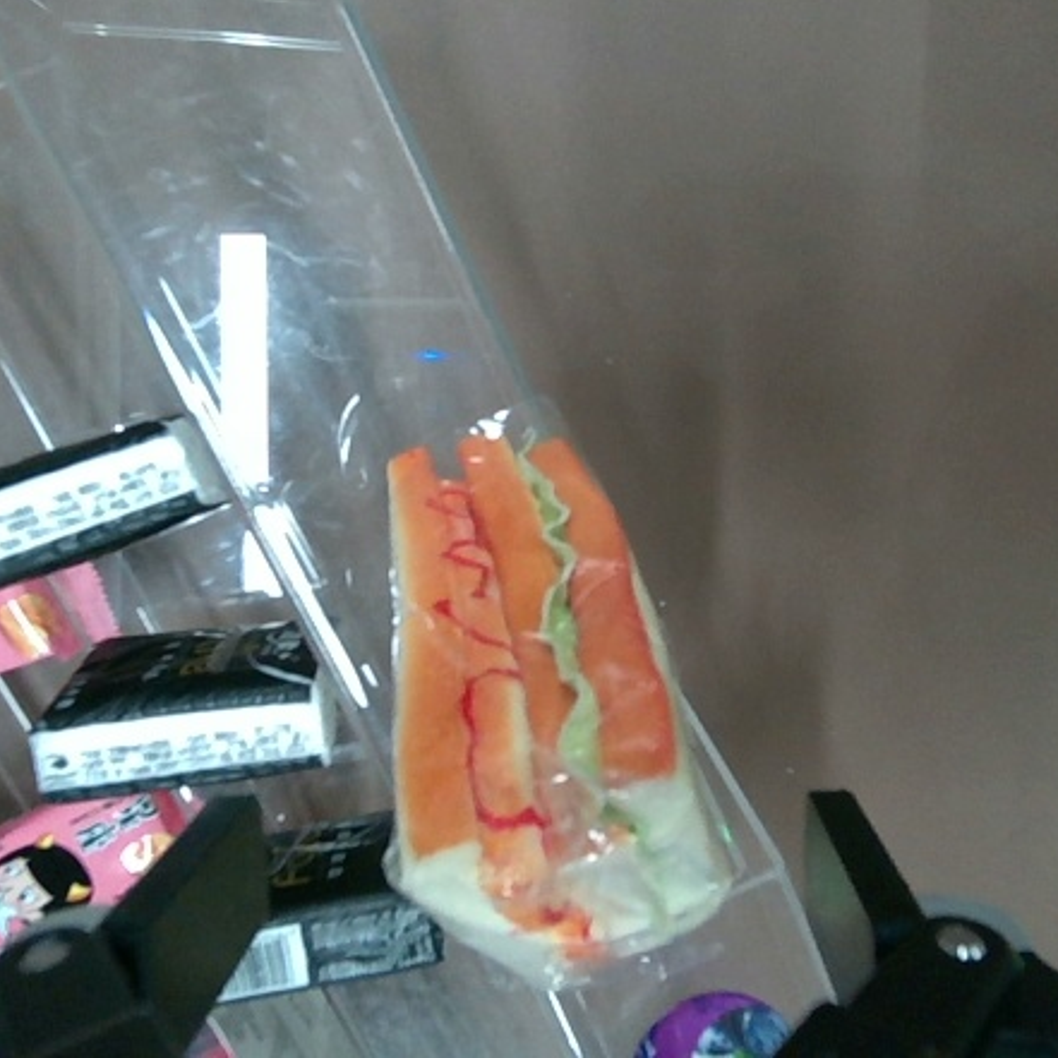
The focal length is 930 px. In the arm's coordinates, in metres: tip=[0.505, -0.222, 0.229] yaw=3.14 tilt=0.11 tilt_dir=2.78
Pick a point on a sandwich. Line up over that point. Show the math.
Sandwich: at (536, 713)
Where the gripper would land: (542, 801)
Offset right in the image ≈ 0.000 m
Offset up in the image ≈ 0.014 m
Image right, in the arm's axes = (cos(yaw), sin(yaw)) = (cos(3.14), sin(3.14)) = (-1.000, 0.002)
Image up, in the arm's axes = (-sin(yaw), cos(yaw)) = (-0.002, -1.000)
Move = offset right · image right + offset up · image up = 0.000 · (-1.000, 0.002) + 0.014 · (-0.002, -1.000) = (0.000, -0.014) m
New position = tip + move = (0.505, -0.222) + (0.000, -0.014) = (0.505, -0.236) m
Distance to move = √(0.000² + (-0.014)²) = 0.014 m
Lined up to begin with (within 0.02 m)? 0.014 < 0.02, so yes
